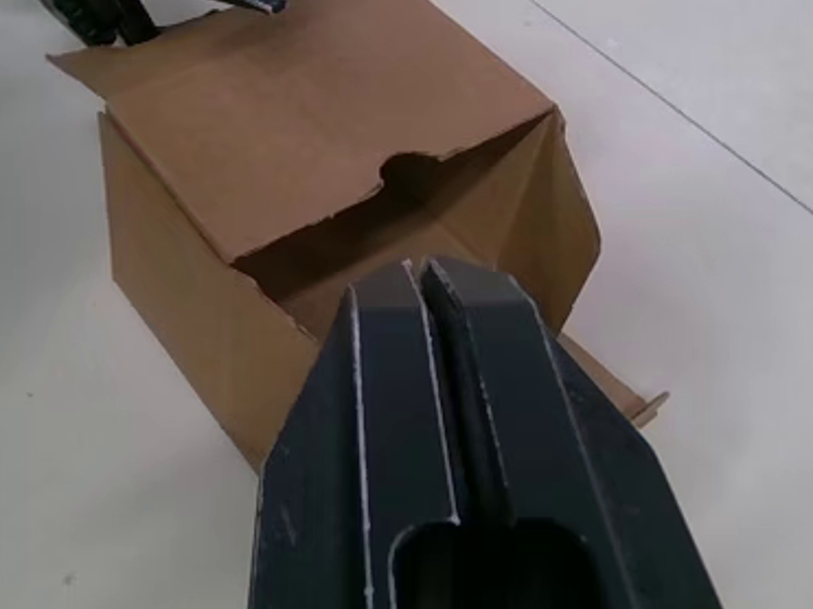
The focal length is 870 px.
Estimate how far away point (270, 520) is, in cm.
6.4
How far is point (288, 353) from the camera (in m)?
0.20
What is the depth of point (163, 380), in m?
0.26
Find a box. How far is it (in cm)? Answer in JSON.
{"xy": [290, 152], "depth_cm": 21.7}
